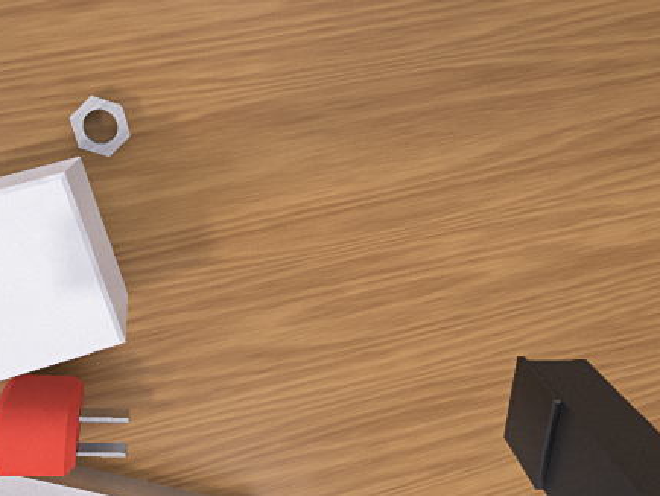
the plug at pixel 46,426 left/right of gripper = Left.
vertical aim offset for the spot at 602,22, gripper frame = Up by 7 cm.
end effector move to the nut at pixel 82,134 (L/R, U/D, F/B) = Left by 5 cm / up by 3 cm / forward by 10 cm.
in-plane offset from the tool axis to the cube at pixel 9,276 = Left by 6 cm / up by 1 cm.
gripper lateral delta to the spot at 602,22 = Right by 13 cm.
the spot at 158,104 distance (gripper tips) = 12 cm.
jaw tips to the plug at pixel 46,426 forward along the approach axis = 6 cm.
